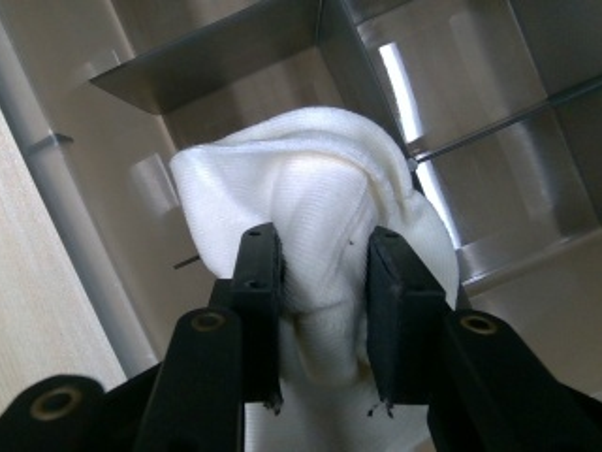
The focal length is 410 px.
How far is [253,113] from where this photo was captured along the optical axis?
16.3cm

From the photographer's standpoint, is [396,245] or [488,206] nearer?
[396,245]

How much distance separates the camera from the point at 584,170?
0.529ft

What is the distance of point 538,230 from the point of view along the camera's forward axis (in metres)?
0.165

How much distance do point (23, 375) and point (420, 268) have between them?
177mm

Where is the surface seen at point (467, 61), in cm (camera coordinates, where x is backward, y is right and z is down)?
(-16.3, 6.5, -6.4)

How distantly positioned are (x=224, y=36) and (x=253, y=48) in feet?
0.060

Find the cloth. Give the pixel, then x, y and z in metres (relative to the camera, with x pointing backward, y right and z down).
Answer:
(322, 198), at (-0.091, 0.005, -0.006)

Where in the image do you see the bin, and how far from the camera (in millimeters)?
(529,170), 164 millimeters

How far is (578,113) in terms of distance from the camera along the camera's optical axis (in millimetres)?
152

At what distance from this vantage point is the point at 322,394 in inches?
3.63

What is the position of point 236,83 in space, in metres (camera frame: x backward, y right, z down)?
(-0.163, -0.026, -0.057)

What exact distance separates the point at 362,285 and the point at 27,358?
158 mm

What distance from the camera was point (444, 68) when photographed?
0.533 feet

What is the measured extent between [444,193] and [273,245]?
10.1cm

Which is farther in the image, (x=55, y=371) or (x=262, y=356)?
(x=55, y=371)

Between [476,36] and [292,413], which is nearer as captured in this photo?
[292,413]

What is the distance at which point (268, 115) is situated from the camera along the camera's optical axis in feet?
0.537

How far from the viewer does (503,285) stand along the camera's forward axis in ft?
0.537
